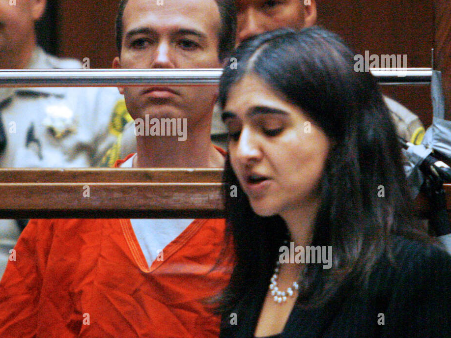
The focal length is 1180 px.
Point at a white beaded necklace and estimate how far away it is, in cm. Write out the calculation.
Location: (277, 292)
Opposite edges: (273, 270), (286, 301)
Size in the image = √((286 - 273)² + (301 - 270)²) = 34 px
Physical size ≈ 4.8 cm
Distance from the camera = focal length × physical size / size in the image = 1180 × 4.8 / 34 = 166.6 cm
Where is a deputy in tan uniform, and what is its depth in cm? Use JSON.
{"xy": [263, 20], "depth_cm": 177.4}
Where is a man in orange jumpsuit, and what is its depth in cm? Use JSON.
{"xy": [133, 253], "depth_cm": 177.7}
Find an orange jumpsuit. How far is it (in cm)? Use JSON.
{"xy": [105, 288], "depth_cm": 177.5}
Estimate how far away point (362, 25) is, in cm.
176.4
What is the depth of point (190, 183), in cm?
175.5
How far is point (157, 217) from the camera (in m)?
1.76
